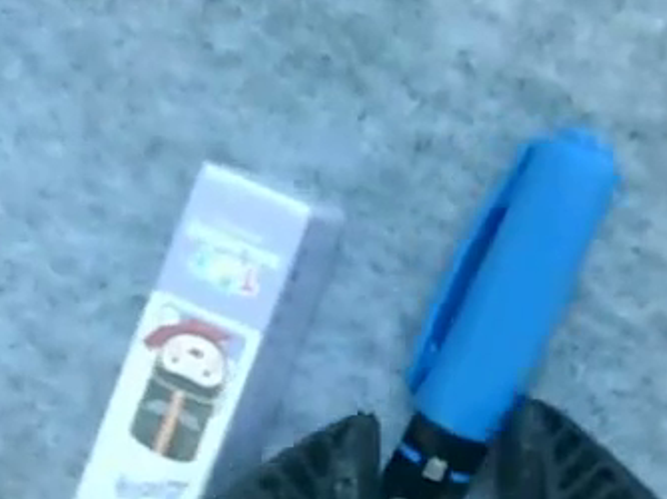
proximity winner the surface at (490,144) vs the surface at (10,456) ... the surface at (490,144)
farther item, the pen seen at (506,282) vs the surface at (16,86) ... the surface at (16,86)
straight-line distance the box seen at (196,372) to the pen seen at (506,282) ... 4.6 cm
